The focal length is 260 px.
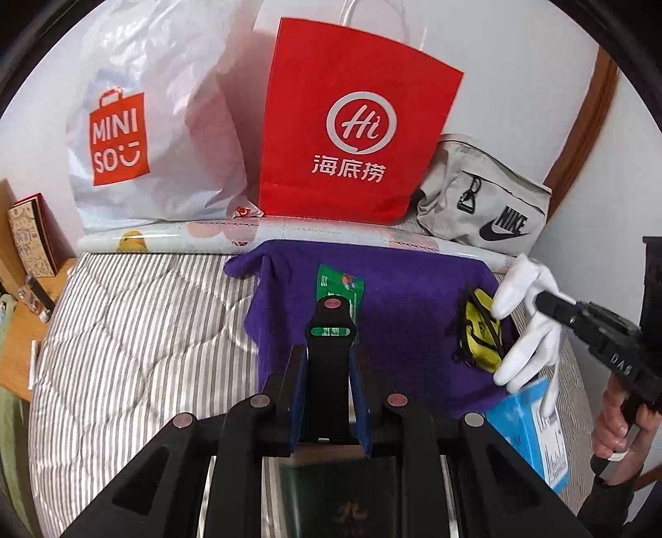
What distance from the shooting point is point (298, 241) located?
27.9 cm

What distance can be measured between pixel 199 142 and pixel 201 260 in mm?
139

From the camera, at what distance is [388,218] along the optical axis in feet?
1.256

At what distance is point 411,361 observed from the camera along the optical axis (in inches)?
10.01

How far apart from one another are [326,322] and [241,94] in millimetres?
291

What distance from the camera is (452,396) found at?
23.6 centimetres

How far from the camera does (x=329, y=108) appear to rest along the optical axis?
235 mm

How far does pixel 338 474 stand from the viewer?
0.126 m

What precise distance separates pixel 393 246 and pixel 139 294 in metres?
0.315

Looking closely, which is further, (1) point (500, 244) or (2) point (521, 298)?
(1) point (500, 244)

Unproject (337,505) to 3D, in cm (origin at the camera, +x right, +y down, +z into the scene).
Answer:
(0.6, 13.3, 11.2)

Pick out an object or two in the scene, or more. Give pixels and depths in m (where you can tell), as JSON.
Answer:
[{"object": "green snack packet", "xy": [337, 286], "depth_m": 0.287}, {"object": "white Miniso plastic bag", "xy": [157, 124], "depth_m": 0.161}, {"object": "red paper bag", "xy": [356, 137], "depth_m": 0.268}, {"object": "purple cloth", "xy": [397, 298], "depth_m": 0.303}, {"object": "blue box", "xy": [534, 431]}, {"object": "yellow-and-black pouch", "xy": [482, 331], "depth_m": 0.274}]

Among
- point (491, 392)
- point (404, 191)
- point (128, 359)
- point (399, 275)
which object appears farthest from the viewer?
point (404, 191)

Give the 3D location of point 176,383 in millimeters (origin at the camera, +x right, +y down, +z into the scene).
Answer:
(-138, 87, 191)

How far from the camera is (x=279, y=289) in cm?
25.8

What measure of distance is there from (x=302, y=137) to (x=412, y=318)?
0.254m

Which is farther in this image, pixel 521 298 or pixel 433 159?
pixel 433 159

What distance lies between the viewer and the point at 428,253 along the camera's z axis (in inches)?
12.73
